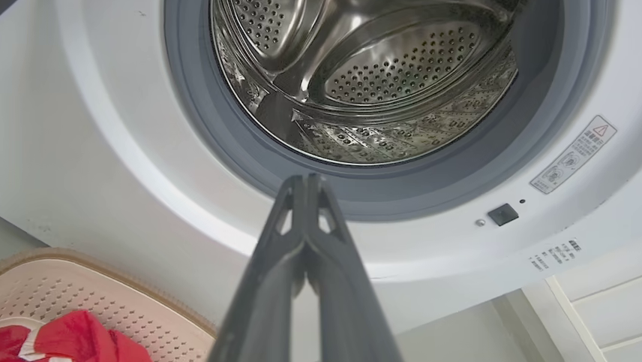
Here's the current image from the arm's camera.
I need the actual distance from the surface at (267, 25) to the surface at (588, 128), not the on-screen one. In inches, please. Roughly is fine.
21 in.
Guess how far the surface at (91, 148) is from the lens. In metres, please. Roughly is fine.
0.36 m.
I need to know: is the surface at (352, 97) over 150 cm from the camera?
No.
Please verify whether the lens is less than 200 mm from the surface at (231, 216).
No.
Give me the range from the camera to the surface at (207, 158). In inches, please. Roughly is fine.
15 in.
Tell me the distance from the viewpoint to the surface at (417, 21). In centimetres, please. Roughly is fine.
64 cm.
